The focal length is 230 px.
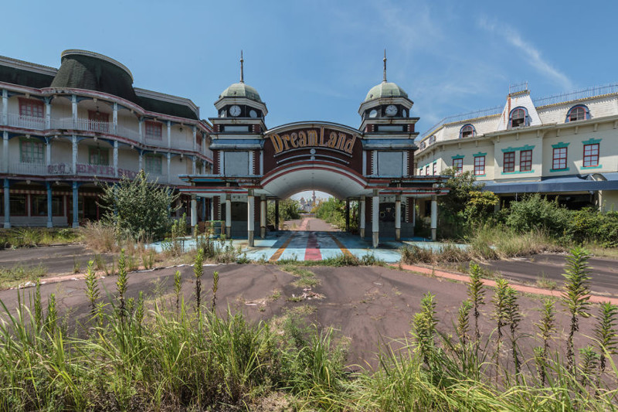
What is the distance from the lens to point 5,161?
57.6 feet

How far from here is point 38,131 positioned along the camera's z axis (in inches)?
714

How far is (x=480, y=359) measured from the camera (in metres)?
3.08

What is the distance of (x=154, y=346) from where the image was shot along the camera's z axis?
8.07 feet

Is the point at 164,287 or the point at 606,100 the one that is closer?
the point at 164,287

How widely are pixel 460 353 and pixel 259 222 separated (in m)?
16.5

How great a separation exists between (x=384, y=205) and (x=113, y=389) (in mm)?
16979

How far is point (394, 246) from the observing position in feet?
43.0

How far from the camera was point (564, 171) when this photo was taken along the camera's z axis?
19078mm

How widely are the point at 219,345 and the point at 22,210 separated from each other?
27895mm

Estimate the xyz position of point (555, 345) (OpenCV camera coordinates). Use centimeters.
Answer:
(395, 224, 363)

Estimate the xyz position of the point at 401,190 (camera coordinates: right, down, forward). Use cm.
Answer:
(544, -91, 1334)

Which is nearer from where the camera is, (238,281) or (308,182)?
(238,281)

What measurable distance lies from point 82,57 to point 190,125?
9377 mm

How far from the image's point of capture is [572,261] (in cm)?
195

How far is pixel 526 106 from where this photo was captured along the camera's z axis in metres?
20.6

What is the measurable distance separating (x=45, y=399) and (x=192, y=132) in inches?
1052

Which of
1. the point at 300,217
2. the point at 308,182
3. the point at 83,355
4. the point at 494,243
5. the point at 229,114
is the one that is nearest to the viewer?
the point at 83,355

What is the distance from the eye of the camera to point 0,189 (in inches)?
707

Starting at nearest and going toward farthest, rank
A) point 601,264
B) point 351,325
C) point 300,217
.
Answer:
1. point 351,325
2. point 601,264
3. point 300,217

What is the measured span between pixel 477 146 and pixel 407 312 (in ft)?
77.3

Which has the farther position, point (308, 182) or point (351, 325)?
point (308, 182)

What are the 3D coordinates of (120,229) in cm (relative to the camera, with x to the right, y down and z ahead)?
(-1007, 128, 1212)
